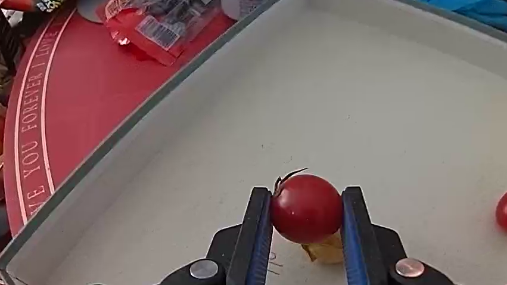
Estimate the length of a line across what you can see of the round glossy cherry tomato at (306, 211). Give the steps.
Real size ≈ 2.3 cm
Edges: (294, 242), (320, 177)
Size in pixels = sqrt((320 - 294)^2 + (242 - 177)^2) = 70 px
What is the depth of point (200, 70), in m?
0.203
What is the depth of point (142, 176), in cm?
17.5
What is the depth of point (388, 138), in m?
0.204
